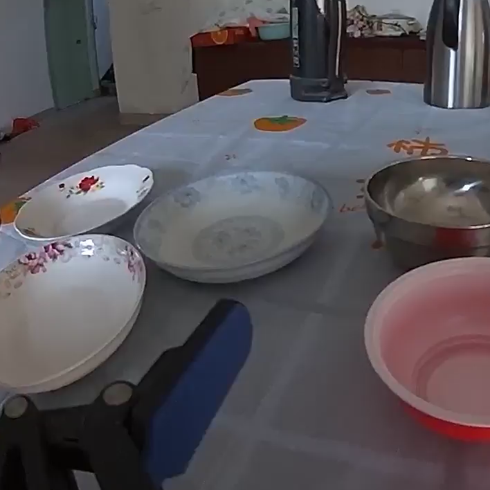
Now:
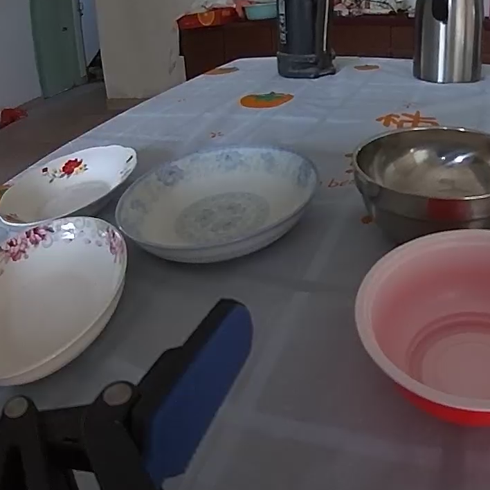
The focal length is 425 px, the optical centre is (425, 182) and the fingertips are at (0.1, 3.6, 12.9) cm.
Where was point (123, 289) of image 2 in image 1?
[141, 307]
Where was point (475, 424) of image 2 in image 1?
[476, 439]
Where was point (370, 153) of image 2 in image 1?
[381, 182]
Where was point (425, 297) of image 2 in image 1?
[431, 320]
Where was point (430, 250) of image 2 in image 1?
[437, 276]
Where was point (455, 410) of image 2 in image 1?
[457, 425]
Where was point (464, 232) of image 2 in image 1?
[469, 260]
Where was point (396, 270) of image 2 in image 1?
[405, 295]
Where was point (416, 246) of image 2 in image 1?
[424, 273]
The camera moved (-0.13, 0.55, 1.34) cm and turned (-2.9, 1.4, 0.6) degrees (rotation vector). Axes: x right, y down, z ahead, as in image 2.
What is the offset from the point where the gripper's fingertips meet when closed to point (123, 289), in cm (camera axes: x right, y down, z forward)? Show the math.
Same point in image 1: (141, 307)
Lens distortion: too large to triangulate
Depth ≈ 23.8 cm
Right of the camera ≈ -21.3 cm
Down from the camera ≈ 7.6 cm
Offset = (right, down, depth) - fingertips = (-21.3, 7.6, 23.8) - (0.1, 3.6, 12.9) = (-21.4, 4.0, 10.9) cm
If I closed now, would that point be between the fingertips? no
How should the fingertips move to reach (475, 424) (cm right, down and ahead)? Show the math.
Same point in image 1: (476, 439)
Lens distortion: too large to triangulate
Depth ≈ 16.0 cm
Right of the camera ≈ 2.1 cm
Down from the camera ≈ 10.4 cm
Offset = (right, down, depth) - fingertips = (2.1, 10.4, 16.0) - (0.1, 3.6, 12.9) = (2.0, 6.8, 3.1) cm
If I closed now, would that point be between the fingertips? no
